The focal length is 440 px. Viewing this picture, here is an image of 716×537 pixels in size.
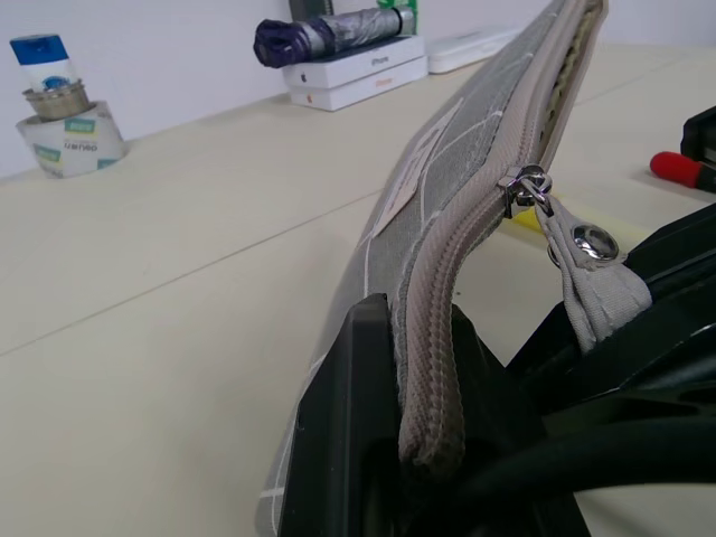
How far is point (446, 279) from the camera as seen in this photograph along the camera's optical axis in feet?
0.24

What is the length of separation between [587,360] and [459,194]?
37 mm

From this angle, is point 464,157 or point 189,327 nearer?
point 464,157

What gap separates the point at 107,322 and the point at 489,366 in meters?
0.24

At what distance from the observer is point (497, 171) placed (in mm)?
83

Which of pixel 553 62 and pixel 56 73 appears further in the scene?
pixel 56 73

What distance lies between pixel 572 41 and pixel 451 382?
0.271 ft

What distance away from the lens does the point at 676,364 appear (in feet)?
0.21

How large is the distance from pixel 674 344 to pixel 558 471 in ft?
0.09

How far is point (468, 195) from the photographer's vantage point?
82 millimetres

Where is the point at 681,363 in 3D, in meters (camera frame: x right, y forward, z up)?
(0.048, 0.065, -0.014)

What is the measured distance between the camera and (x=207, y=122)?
0.56 metres

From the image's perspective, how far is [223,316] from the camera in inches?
9.27

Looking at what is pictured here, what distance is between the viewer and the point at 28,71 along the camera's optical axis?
42.3 cm

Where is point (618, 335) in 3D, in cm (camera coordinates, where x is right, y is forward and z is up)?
(4.2, 7.1, -1.1)

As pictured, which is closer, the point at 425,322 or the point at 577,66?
the point at 425,322

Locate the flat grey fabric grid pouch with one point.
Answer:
[448,203]

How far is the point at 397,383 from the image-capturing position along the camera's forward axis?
0.06m
